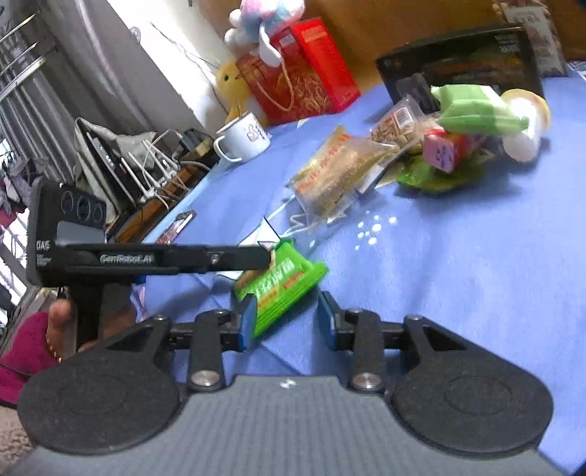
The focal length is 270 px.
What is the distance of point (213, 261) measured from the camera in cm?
16.8

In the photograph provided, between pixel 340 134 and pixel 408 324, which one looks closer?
pixel 408 324

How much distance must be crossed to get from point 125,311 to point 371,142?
0.25 m

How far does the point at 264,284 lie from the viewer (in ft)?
0.58

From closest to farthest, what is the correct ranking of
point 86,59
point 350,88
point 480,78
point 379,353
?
point 379,353
point 480,78
point 350,88
point 86,59

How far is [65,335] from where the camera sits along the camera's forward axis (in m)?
0.15

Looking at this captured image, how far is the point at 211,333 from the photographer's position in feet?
0.26

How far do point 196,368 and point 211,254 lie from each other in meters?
0.11

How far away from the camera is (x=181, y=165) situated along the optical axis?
2.838 feet

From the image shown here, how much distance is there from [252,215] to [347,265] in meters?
0.18

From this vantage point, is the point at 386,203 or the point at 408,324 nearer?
the point at 408,324

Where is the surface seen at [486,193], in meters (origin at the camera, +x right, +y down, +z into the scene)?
(0.138, -0.028, 0.146)

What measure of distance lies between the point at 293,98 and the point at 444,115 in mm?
437

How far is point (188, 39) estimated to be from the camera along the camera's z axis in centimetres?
70.5

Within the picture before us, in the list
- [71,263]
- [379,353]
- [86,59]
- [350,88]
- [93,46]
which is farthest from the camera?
[86,59]

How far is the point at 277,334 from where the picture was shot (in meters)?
0.17

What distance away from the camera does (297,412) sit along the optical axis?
44 mm

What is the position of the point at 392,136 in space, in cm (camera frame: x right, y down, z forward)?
(9.8, -8.9, 22.3)

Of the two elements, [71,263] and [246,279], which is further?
[246,279]

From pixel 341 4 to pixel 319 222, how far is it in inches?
19.08

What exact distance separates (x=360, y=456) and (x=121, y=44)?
112.9cm

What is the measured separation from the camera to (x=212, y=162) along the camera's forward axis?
2.773ft

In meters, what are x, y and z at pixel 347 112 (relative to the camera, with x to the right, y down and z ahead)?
(0.106, -0.206, 0.418)
